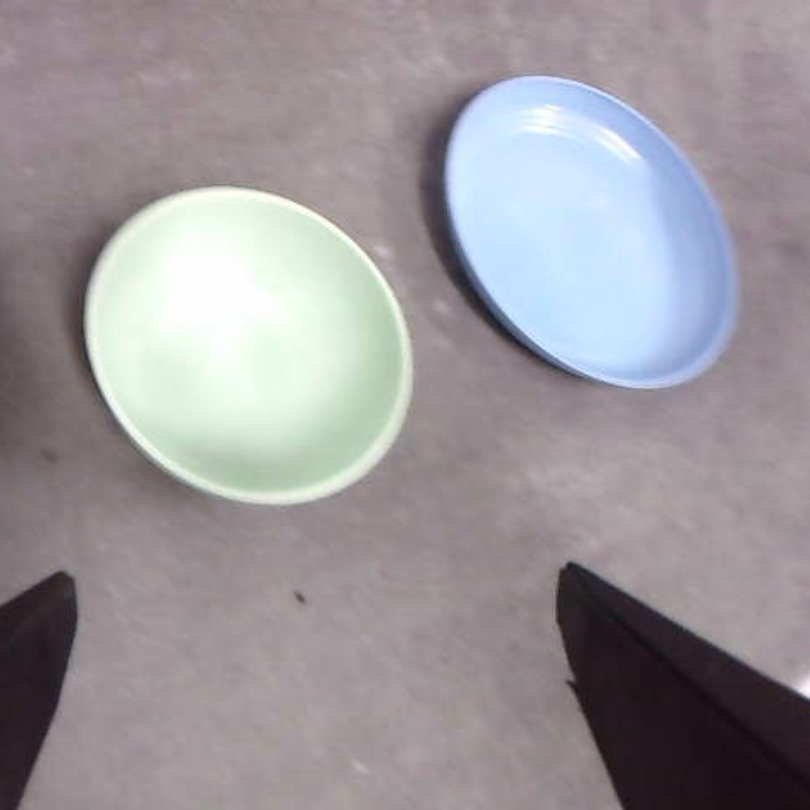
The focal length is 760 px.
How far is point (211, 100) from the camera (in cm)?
41.0
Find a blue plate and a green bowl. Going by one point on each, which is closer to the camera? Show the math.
Blue plate: at (593, 230), depth ≈ 47.7 cm
Green bowl: at (248, 346), depth ≈ 36.4 cm
Comparison: 36.4 < 47.7
Answer: green bowl
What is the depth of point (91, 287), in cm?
29.5
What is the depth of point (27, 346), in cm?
33.5
